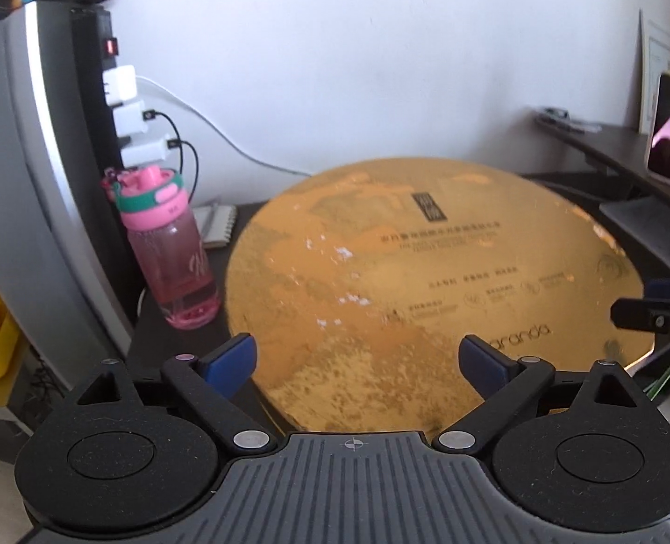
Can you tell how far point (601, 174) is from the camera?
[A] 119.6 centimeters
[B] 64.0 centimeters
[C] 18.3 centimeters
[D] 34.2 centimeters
B
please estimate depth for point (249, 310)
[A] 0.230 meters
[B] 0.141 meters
A
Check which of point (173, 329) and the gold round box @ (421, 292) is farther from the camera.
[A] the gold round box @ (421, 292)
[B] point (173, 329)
B
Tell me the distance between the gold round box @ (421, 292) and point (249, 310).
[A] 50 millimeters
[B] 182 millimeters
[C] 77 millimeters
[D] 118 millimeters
D
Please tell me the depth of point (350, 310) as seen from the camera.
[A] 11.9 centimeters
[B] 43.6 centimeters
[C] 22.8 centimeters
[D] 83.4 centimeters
C
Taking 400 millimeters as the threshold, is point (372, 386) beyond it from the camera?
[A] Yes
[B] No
B
